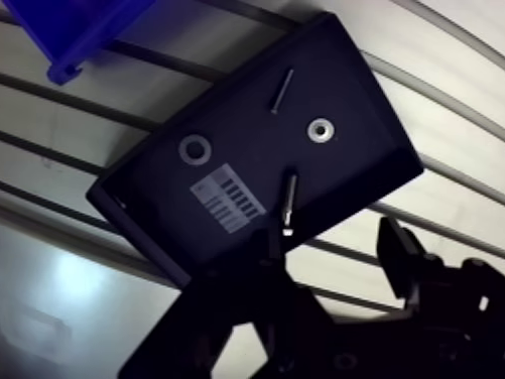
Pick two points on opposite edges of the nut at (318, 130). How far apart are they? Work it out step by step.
True size ≈ 1.8 cm
Edge pixels: (307, 130), (334, 130)
Size in pixels = 334 − 307 = 27 px
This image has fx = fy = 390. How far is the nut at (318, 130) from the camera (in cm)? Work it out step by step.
Depth = focal length × true size / size in pixels = 390 × 1.8 / 27 = 26.0 cm
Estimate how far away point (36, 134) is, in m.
0.27
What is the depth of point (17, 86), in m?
0.25
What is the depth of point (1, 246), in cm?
30.6
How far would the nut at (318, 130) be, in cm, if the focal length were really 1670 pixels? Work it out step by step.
Depth = focal length × true size / size in pixels = 1670 × 1.8 / 27 = 111.3 cm
